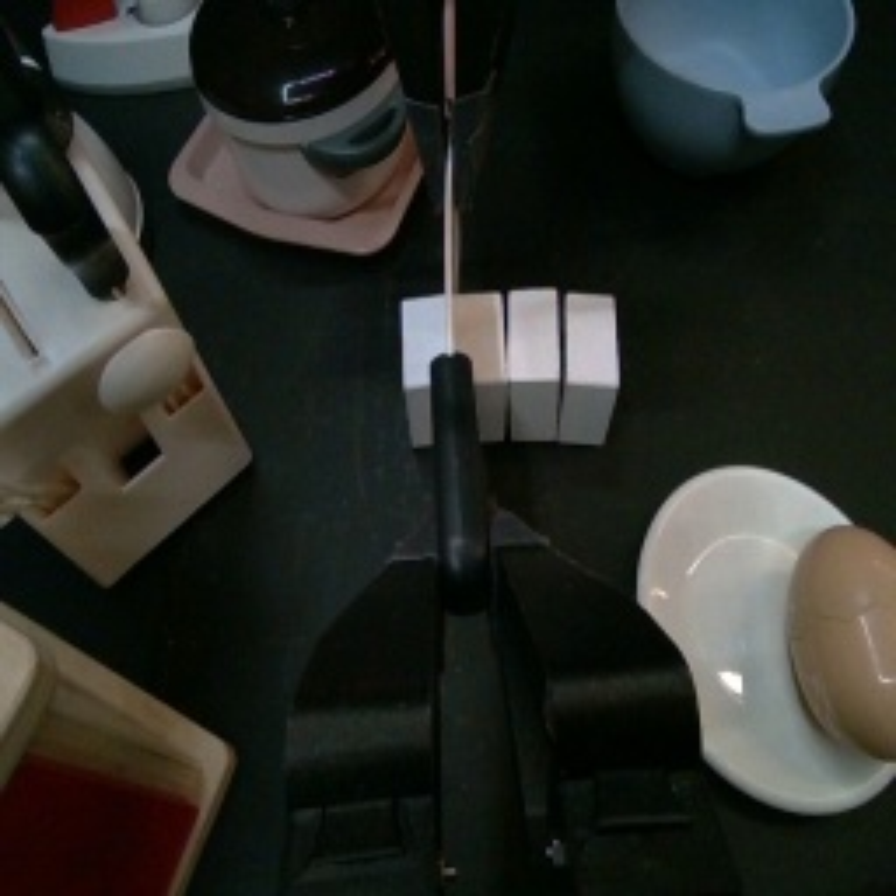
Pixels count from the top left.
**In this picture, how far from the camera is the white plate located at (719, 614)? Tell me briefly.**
The camera sees the white plate located at (719, 614) at a depth of 0.19 m.

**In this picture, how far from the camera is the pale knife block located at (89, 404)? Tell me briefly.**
The camera sees the pale knife block located at (89, 404) at a depth of 0.15 m.

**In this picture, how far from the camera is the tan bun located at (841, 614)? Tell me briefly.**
The camera sees the tan bun located at (841, 614) at a depth of 0.16 m.

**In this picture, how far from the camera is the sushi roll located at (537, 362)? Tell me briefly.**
The camera sees the sushi roll located at (537, 362) at a depth of 0.20 m.

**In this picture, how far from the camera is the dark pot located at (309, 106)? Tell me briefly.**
The camera sees the dark pot located at (309, 106) at a depth of 0.23 m.

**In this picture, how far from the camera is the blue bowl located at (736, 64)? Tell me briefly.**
The camera sees the blue bowl located at (736, 64) at a depth of 0.30 m.

